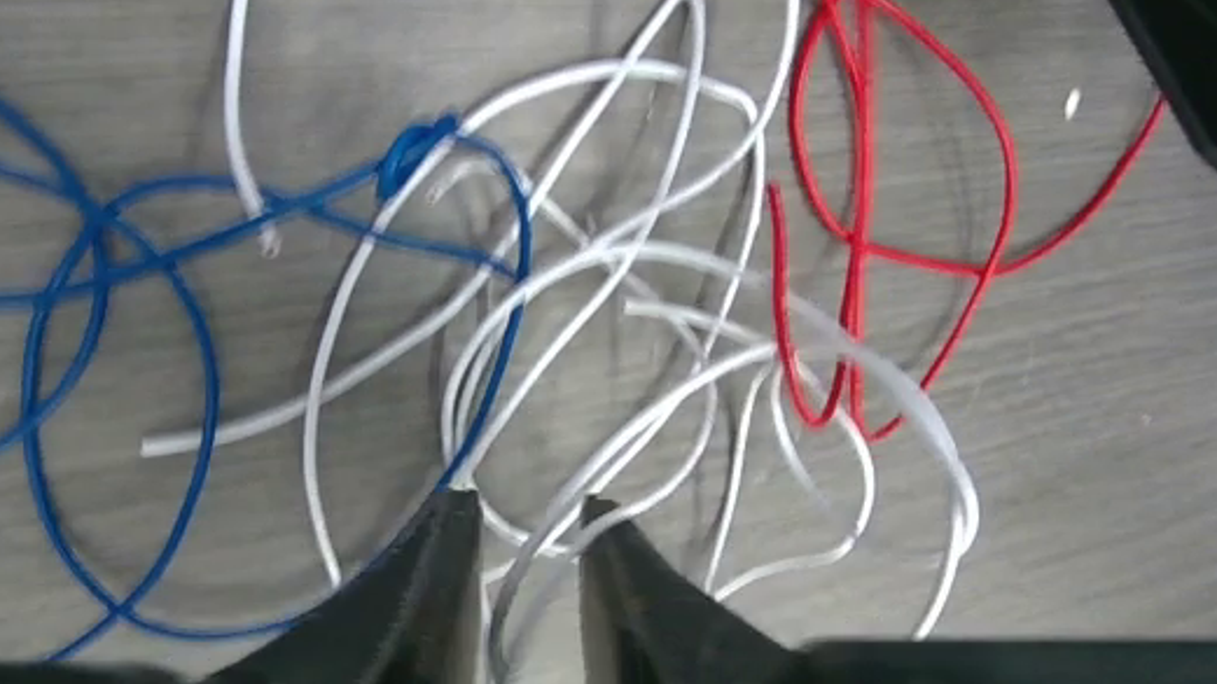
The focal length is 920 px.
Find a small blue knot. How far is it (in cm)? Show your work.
Pixel: (419, 141)
Opposite edges: (376, 186), (447, 115)
Size in pixels = sqrt((447 - 376)**2 + (186 - 115)**2) = 100 px
Real size ~ 1.6 cm
Distance = focal length * real size / size in pixels = 920 * 1.6 / 100 = 14.7 cm
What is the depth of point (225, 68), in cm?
12.9
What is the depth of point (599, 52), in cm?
15.0
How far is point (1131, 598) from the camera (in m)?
0.272
